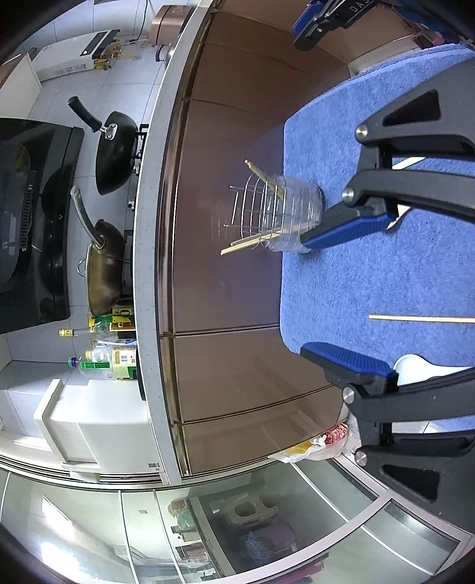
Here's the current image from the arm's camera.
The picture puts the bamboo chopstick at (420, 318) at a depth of 22.9 centimetres.
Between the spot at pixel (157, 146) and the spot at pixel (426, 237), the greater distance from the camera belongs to the spot at pixel (157, 146).
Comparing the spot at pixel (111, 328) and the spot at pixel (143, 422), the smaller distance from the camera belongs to the spot at pixel (143, 422).
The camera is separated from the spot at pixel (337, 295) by 37.9 centimetres.
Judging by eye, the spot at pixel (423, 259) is 22.4 centimetres from the camera.
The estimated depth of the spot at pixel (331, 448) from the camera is 75.6 centimetres.
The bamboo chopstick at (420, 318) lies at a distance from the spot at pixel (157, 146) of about 54.5 centimetres.
